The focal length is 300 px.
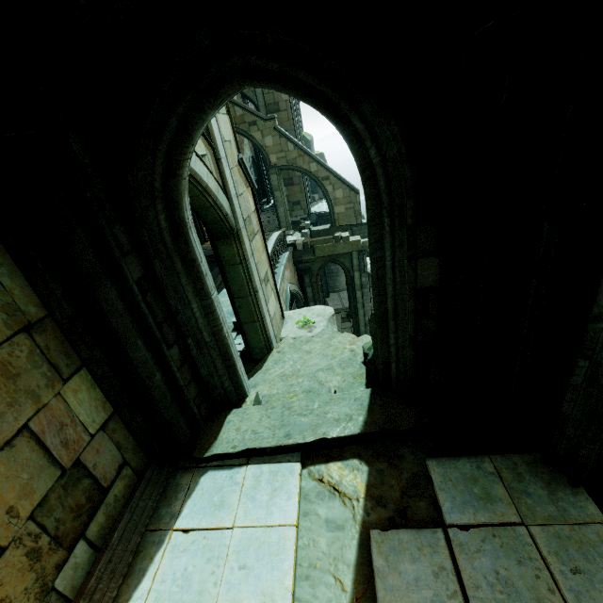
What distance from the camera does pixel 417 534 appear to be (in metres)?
3.24

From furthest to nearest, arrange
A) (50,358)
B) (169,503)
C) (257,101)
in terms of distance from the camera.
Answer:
(257,101) → (169,503) → (50,358)

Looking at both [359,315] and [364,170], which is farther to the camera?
[359,315]

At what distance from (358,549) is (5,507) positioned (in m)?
3.42

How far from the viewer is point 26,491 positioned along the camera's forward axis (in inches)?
111

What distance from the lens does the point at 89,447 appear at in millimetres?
3529

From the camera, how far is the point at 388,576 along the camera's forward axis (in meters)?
2.99

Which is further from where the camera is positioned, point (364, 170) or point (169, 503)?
point (169, 503)

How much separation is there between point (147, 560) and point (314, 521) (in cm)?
201

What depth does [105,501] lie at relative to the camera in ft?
12.0

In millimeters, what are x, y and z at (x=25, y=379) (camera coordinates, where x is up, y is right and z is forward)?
(-759, -2692, 2945)

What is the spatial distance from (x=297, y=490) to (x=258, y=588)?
1.03 meters

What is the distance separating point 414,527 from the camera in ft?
11.1

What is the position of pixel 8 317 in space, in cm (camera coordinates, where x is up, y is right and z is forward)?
(-16, -278, 286)

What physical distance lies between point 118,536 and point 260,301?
19.3 ft

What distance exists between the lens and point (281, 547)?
134 inches

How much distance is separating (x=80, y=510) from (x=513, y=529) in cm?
466

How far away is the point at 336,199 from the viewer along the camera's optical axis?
863 inches

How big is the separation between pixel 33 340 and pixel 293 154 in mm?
20586

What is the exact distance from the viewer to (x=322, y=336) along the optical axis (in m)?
8.81

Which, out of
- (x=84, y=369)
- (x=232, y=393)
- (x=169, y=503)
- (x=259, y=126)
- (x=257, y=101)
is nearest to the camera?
(x=84, y=369)

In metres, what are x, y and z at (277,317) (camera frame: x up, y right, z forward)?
(-0.59, -0.87, 10.86)

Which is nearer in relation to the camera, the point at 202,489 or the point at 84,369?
the point at 84,369
